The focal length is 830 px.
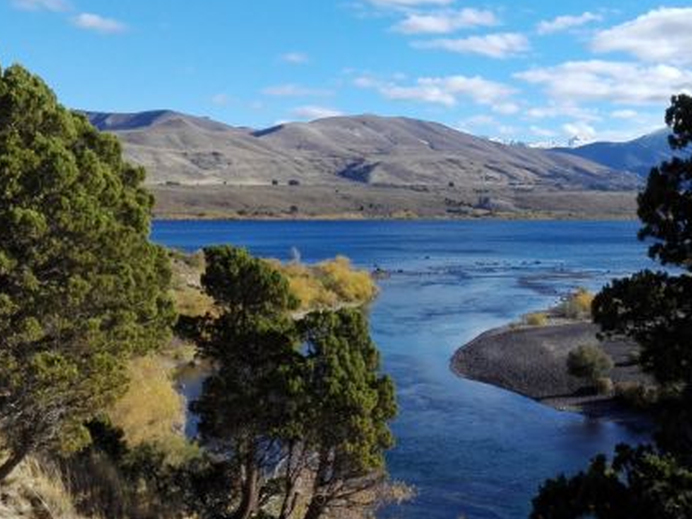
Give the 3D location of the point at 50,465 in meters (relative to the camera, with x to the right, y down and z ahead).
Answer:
(-6.34, 4.48, 18.86)

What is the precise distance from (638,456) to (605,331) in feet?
5.50

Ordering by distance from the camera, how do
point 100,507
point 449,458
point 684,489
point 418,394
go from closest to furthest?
point 684,489 → point 100,507 → point 449,458 → point 418,394

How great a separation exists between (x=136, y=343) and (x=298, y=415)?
5441 mm

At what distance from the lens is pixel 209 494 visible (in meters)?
22.2

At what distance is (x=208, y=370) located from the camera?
47.1m

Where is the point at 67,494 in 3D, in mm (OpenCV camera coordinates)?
(-5689, 4868, 17906)

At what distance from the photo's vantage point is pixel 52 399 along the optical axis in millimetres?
13393

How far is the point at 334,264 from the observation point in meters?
80.5

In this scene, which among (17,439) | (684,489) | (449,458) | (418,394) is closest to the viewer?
(684,489)

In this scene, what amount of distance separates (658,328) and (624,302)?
0.52 m

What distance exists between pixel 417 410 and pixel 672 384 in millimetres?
30564

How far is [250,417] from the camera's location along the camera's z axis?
19337 mm

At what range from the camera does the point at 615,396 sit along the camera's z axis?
1690 inches

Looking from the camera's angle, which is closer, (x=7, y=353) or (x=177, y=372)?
(x=7, y=353)

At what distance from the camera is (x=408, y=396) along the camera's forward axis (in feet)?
138

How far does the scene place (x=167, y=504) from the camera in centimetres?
2026

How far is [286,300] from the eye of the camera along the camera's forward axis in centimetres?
2055

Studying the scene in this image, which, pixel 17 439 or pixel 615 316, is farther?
pixel 17 439

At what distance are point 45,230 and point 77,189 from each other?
85 centimetres

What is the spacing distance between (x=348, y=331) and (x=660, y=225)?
1105 cm

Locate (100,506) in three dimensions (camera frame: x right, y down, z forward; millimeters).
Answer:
(-5137, 5231, 18213)
